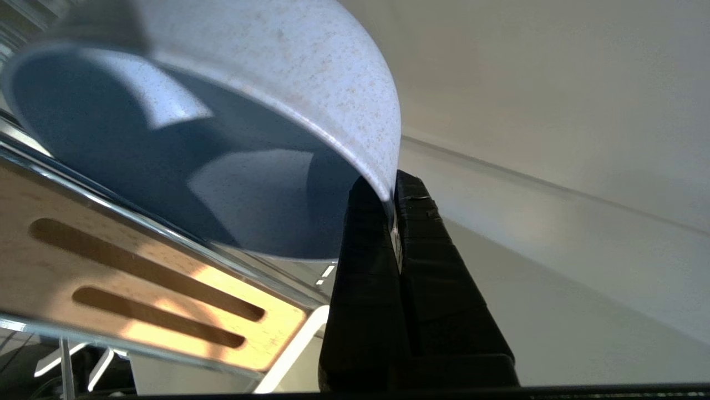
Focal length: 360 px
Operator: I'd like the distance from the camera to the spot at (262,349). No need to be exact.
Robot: about 20 cm
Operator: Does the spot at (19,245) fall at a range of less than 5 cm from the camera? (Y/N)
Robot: N
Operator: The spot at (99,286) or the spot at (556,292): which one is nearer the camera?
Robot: the spot at (99,286)
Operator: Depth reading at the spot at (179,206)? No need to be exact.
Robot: about 16 cm
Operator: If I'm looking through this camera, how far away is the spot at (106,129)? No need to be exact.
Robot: about 13 cm
